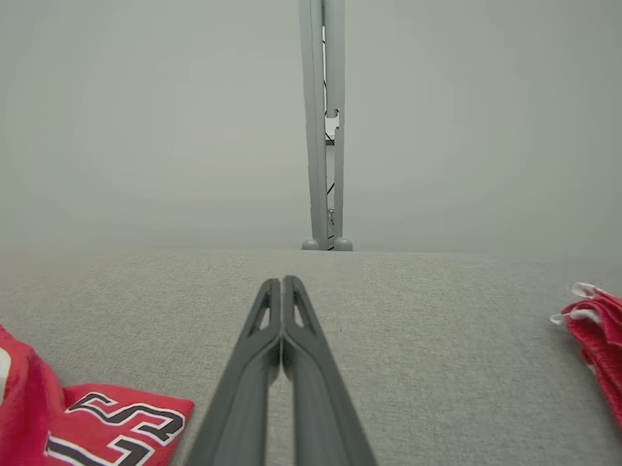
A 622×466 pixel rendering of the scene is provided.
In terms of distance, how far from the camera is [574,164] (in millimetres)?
601

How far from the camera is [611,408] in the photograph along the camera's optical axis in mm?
192

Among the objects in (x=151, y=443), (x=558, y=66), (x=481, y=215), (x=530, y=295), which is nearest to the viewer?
(x=151, y=443)

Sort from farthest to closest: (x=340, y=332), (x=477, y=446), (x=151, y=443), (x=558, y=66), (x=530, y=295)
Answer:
(x=558, y=66), (x=530, y=295), (x=340, y=332), (x=477, y=446), (x=151, y=443)

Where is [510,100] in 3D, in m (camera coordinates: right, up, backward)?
(0.327, 0.218, -0.574)

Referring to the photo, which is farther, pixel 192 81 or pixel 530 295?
pixel 192 81

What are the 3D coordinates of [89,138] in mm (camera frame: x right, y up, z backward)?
(-488, 209, -668)

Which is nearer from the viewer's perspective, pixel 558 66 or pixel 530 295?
pixel 530 295

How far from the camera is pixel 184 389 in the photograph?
0.694 feet

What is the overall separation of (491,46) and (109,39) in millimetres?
666

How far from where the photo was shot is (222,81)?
1.972 feet

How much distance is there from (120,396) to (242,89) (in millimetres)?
562

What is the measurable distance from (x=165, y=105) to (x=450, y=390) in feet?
2.19

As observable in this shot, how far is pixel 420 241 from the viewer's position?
698 millimetres

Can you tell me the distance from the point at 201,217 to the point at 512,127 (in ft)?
2.05

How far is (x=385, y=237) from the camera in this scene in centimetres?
70.6

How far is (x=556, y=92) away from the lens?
1.843ft

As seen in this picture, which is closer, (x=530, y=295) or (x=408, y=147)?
(x=530, y=295)

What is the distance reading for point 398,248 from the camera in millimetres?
712

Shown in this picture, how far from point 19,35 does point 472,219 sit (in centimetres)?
97.3

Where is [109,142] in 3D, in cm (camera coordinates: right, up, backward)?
(-44.0, 19.9, -66.8)

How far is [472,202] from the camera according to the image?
65.1cm

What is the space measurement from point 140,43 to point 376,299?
0.63 m
